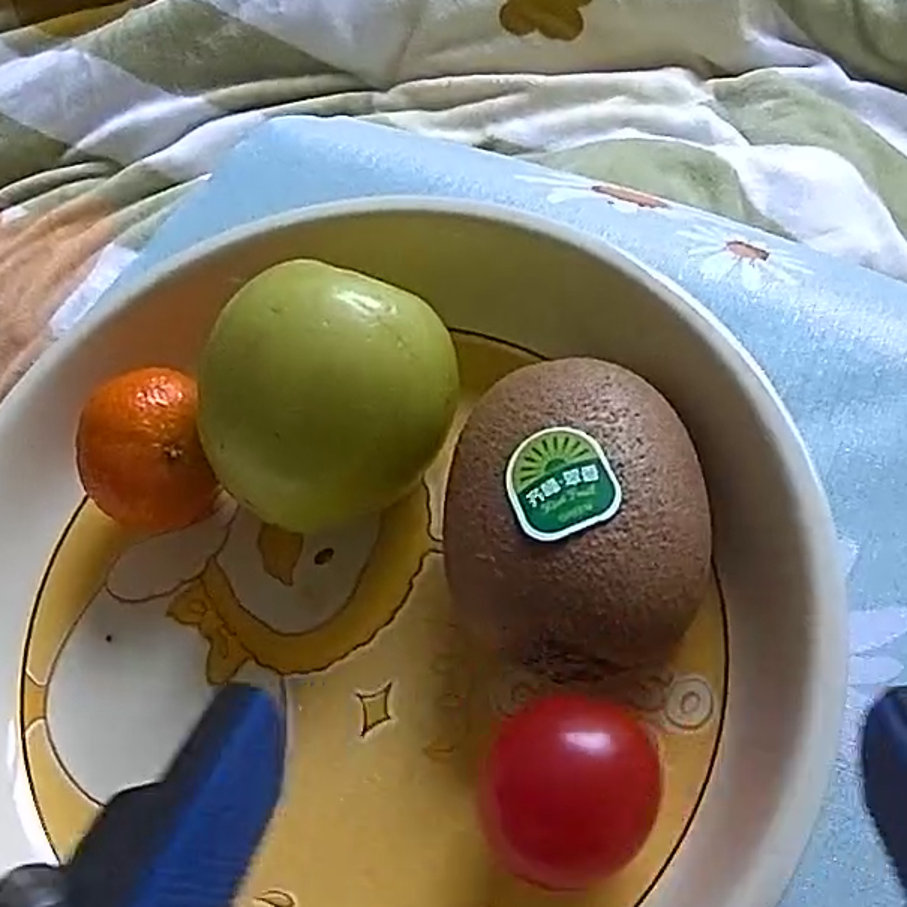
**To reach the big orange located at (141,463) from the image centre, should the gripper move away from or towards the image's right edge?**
Away from.

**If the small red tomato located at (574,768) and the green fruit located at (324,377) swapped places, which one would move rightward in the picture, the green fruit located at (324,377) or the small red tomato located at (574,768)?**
The green fruit.

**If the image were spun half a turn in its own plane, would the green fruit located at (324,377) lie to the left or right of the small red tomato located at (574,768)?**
Right.

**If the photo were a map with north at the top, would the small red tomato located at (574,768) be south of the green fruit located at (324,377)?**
Yes.

